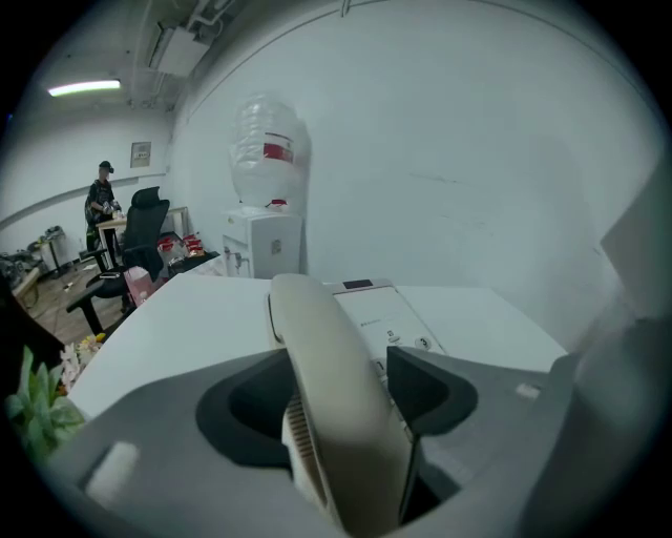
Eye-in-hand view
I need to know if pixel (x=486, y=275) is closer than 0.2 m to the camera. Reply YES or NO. NO
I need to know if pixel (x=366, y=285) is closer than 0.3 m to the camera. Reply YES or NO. YES
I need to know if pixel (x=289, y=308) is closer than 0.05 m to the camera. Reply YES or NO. NO
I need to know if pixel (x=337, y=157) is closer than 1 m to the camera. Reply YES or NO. YES
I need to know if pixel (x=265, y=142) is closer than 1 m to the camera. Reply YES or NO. YES
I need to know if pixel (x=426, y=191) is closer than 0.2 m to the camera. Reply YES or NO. NO
